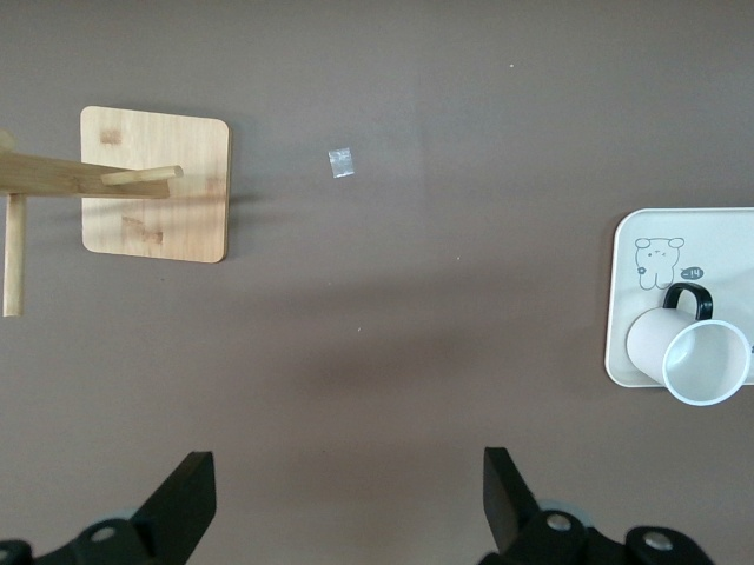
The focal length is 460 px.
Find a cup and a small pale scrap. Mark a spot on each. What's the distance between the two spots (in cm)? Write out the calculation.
Cup: at (694, 353), depth ~ 54.8 cm
Small pale scrap: at (342, 161), depth ~ 51.6 cm
Offset across the image ~ 47.9 cm
Depth offset = 54.8 - 51.6 = 3.2 cm
Distance = sqrt(offset across the image**2 + depth offset**2) = sqrt(47.9**2 + 3.2**2) = 48.0 cm
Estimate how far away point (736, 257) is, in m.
0.55
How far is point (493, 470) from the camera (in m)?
0.14
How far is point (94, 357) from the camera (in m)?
0.55
